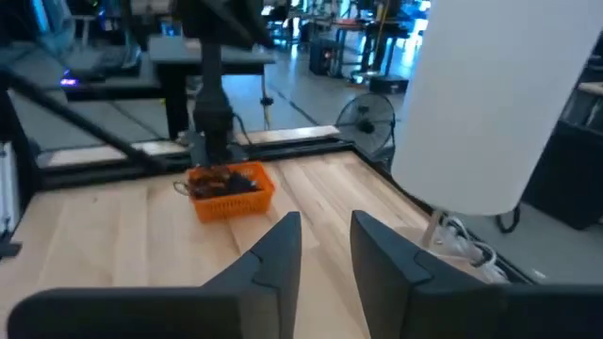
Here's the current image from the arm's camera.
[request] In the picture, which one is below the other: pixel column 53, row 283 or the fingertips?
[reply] Pixel column 53, row 283.
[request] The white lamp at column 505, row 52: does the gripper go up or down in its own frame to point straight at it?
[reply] Up.
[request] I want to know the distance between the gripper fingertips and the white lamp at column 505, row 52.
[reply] 0.270m.
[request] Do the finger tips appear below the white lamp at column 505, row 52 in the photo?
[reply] Yes.
